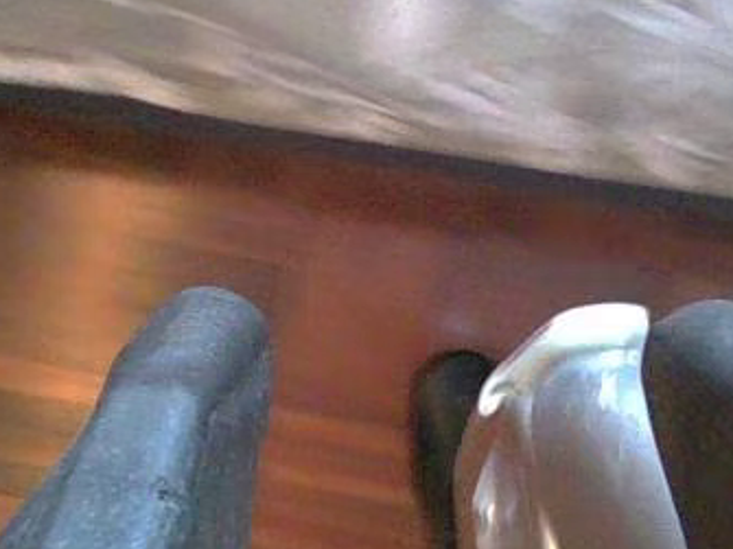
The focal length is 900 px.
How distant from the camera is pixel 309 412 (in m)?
0.661

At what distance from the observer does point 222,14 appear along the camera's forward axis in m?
0.328

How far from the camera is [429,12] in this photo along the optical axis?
31.1 centimetres

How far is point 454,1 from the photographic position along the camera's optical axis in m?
0.304

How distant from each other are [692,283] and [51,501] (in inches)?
25.63

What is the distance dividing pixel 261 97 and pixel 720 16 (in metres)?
0.195

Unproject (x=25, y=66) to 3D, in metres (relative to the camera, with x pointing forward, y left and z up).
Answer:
(0.401, 0.153, 0.093)

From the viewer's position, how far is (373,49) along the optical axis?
13.38 inches

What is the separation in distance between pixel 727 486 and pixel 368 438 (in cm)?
58.7

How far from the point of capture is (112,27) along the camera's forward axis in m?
0.353

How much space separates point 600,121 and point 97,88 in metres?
0.230

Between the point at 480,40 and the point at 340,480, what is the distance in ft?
1.357

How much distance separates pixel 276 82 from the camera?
0.376 metres

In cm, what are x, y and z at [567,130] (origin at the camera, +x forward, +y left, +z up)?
(38.2, -8.7, 6.2)

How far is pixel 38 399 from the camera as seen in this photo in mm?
676

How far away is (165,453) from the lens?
0.066m

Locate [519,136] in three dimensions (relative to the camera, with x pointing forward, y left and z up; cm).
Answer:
(39.5, -6.8, 6.2)
